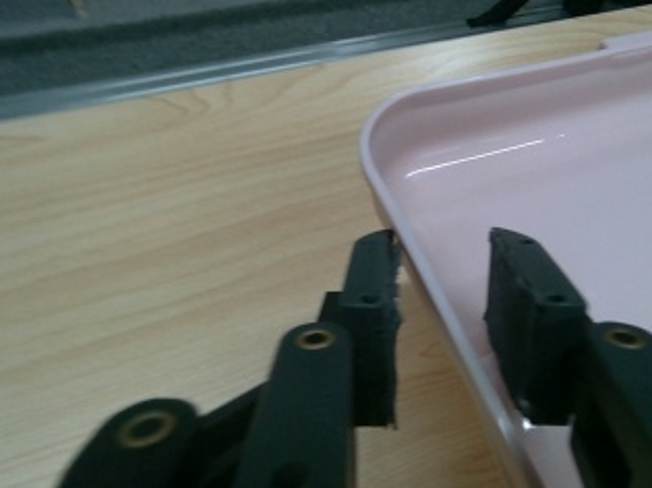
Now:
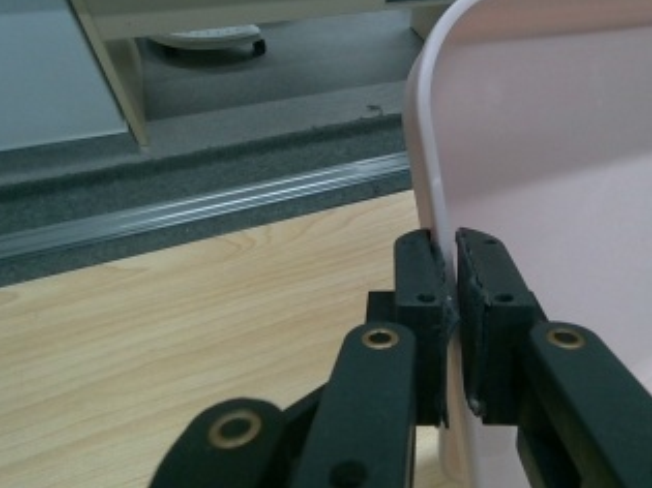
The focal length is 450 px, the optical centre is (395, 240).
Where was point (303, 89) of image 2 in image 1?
out of view
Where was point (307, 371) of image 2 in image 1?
[289, 292]
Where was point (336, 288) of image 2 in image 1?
[328, 174]
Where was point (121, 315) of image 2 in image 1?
[2, 205]
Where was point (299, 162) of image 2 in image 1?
[271, 38]
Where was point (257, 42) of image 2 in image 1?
out of view
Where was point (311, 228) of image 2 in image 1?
[290, 89]
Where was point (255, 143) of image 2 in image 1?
[218, 13]
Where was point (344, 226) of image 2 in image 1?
[338, 88]
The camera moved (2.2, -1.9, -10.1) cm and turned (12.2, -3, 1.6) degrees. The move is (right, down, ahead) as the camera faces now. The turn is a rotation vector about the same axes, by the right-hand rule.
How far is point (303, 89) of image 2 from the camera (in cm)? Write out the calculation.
Match in image 1: out of view, so can't triangulate
Depth ≈ 157.8 cm
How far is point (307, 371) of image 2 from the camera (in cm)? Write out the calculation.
Match in image 1: (289, 292)
Lens distortion: small
Corrected for the turn = (289, 292) rotated by (-12.2, 3, -1.6) degrees = (312, 395)
Parallax in y = 395 - 371 = 24 px
Pixels from centre = 395 - 240 = 155 px
Depth = (focal length · move down - pixels from centre · move ahead) / parallax = (450 · (-1.9) - 155 · (-10.1)) / 24 = (-855 - (-1565.5)) / 24 = 710.5 / 24 = 29.6 cm
